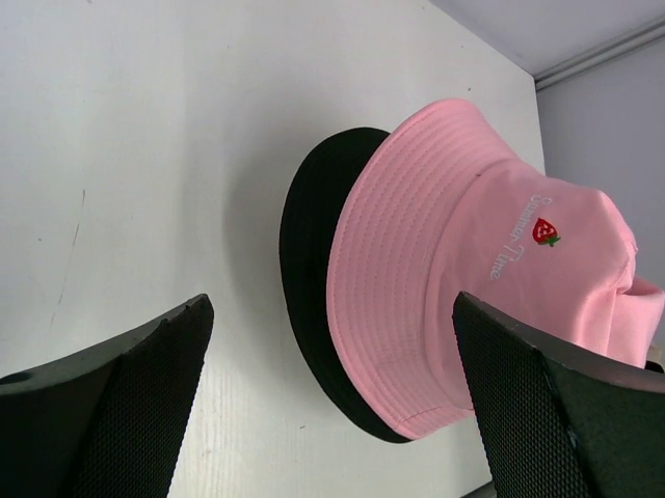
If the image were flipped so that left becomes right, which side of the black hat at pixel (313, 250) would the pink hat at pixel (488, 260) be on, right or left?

Left

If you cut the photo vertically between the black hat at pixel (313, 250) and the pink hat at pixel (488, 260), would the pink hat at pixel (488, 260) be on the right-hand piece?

Yes

